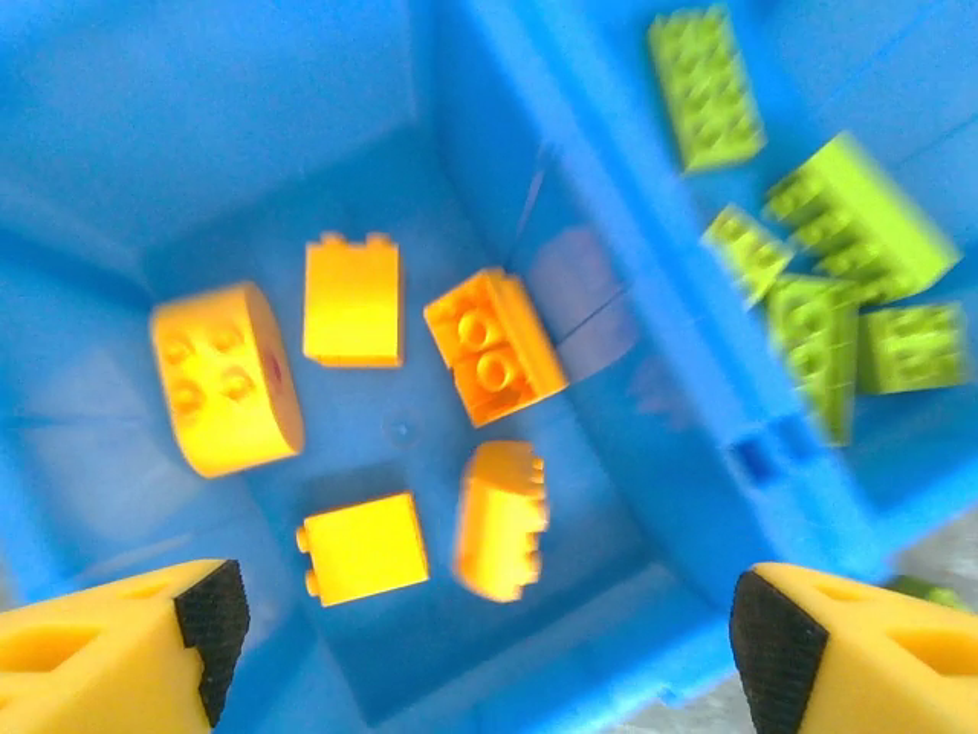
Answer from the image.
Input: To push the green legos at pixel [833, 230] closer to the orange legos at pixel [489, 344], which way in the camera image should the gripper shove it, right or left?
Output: left
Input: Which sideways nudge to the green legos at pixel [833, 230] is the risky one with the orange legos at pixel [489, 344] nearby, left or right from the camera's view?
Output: left
